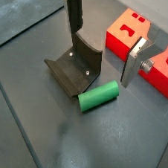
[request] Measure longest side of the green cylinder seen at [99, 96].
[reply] approximately 4.0 inches
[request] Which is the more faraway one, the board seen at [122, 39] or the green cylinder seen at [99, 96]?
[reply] the board
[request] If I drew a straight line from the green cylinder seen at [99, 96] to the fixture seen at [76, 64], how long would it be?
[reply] approximately 4.4 inches
